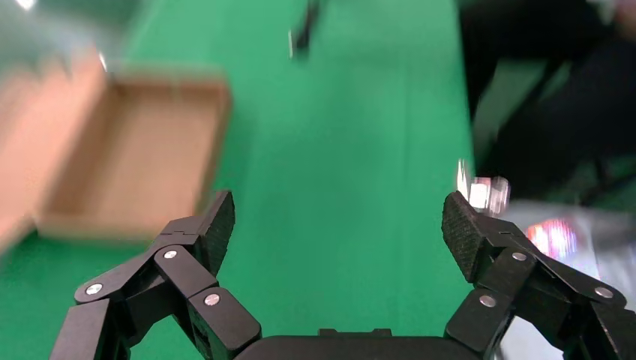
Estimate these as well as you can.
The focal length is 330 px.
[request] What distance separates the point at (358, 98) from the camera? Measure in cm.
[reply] 50cm.
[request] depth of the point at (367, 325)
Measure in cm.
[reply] 37cm.
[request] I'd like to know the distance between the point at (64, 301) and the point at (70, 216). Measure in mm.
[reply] 102mm.
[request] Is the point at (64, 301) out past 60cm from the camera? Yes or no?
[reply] No.
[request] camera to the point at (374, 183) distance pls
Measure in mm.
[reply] 444mm.
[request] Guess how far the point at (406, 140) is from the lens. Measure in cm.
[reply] 47cm.
